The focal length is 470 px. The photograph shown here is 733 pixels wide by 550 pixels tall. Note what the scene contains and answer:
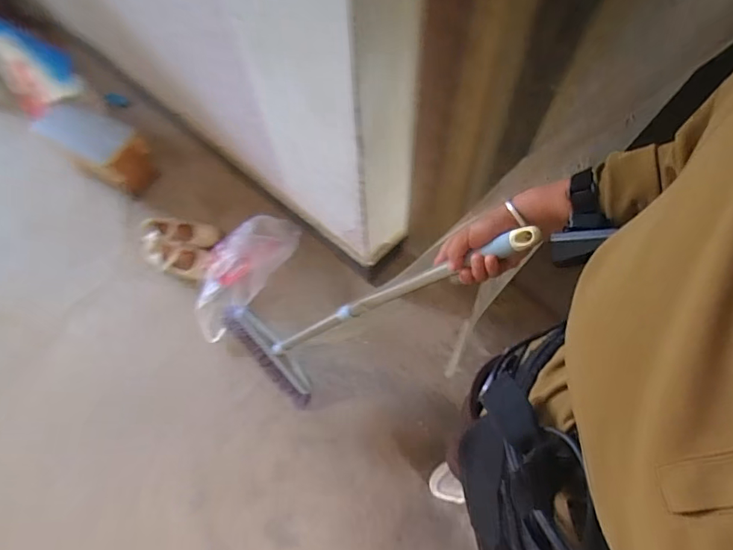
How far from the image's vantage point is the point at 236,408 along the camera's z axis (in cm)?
134.7

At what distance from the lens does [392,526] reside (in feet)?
3.793

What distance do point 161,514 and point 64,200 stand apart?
39.27 inches

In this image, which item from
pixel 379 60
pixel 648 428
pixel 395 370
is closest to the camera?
pixel 648 428

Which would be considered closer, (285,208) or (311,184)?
(311,184)

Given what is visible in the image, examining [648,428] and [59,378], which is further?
[59,378]

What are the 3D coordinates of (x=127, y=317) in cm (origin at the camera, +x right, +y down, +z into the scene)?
(-69.9, 12.1, 144.0)

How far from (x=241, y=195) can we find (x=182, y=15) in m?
0.697

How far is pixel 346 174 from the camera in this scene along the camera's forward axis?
1.033m

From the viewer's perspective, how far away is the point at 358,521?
1.163m

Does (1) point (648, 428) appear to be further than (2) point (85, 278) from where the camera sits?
No

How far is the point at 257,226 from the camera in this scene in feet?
4.654

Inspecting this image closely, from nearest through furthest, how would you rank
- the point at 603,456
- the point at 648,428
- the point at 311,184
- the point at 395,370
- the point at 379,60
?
1. the point at 648,428
2. the point at 603,456
3. the point at 379,60
4. the point at 311,184
5. the point at 395,370

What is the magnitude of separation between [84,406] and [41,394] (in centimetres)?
12.9

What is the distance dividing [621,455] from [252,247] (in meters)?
1.217

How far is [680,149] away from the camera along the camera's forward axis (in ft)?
1.246

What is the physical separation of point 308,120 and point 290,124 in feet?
0.238

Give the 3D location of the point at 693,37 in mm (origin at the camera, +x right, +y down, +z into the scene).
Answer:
(308, -223, 418)

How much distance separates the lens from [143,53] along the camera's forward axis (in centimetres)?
137.2

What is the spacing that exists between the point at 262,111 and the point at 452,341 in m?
0.799

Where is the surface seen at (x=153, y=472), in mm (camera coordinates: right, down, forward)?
(-565, 526, 1318)

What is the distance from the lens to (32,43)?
1377 mm

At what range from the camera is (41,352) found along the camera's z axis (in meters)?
1.429
